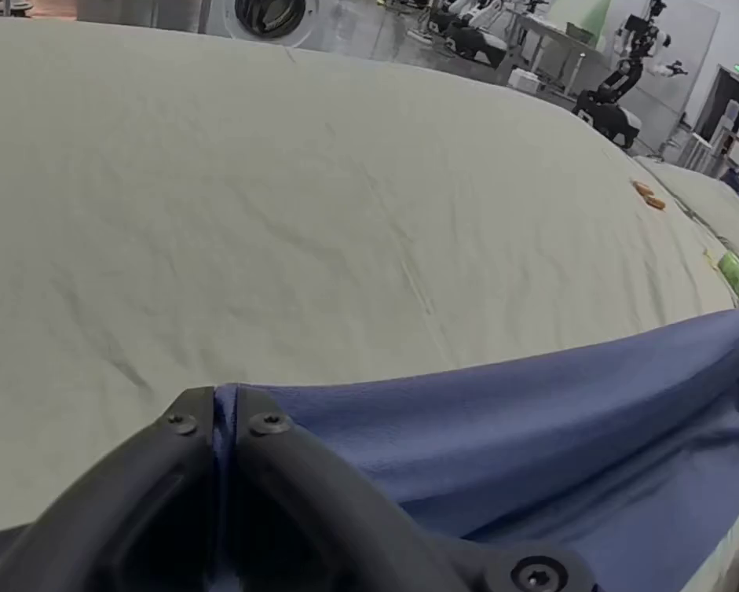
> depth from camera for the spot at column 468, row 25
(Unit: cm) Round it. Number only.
453
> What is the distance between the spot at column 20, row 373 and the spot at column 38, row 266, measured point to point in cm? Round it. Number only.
10
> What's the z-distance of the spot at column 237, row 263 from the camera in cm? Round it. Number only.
36
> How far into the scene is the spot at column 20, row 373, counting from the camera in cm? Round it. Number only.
21
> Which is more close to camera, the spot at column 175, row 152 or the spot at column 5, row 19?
spot at column 175, row 152
